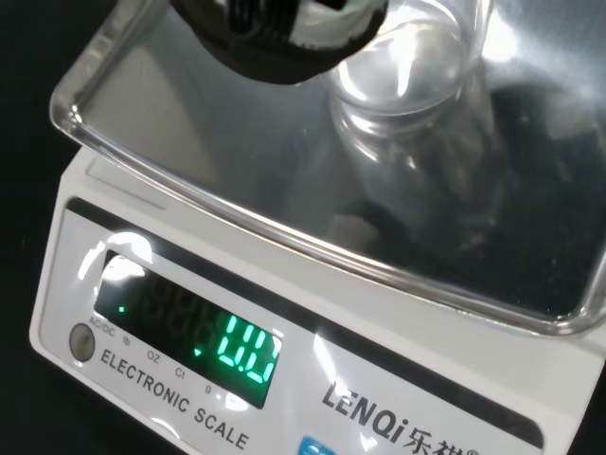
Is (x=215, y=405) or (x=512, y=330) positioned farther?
(x=215, y=405)

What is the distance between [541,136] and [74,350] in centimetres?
18.0

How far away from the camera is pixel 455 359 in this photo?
0.511ft

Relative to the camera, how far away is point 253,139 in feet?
0.634

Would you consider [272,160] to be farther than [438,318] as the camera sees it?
Yes

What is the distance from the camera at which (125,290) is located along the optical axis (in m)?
0.207

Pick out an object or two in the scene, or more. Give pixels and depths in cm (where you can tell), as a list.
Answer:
- beaker (409, 89)
- pan (283, 180): 18.5 cm

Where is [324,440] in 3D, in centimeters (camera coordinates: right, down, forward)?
(0.6, 6.3, 17.4)

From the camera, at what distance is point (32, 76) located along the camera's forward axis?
323 millimetres

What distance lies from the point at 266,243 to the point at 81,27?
0.719ft

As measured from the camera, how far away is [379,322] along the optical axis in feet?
0.542

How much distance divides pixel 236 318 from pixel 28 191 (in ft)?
0.533

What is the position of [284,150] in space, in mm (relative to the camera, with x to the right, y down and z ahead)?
(-7, -26, 191)

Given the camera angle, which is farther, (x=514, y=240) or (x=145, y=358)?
(x=145, y=358)

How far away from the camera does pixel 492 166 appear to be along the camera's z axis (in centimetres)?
17.5

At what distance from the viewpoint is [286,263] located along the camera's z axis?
179 millimetres

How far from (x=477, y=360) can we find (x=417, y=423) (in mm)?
25

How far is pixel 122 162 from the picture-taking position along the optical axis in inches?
7.38
